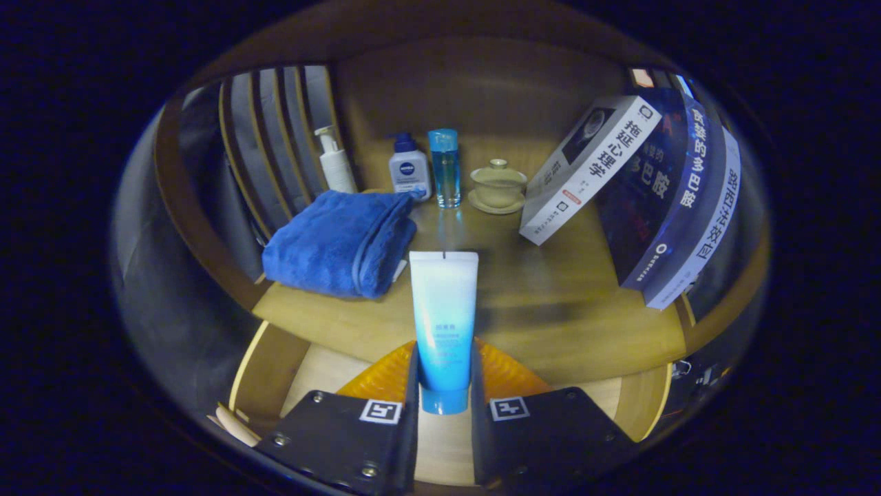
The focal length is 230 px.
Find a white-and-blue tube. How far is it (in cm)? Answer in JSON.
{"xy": [442, 310], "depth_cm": 12.2}
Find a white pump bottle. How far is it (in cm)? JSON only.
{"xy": [334, 162], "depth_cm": 29.0}
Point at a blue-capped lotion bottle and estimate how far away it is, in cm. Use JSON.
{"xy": [409, 172], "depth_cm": 31.5}
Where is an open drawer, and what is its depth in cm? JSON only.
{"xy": [275, 372], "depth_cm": 20.6}
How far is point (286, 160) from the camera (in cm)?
22.8
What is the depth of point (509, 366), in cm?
10.1
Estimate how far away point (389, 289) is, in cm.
22.6
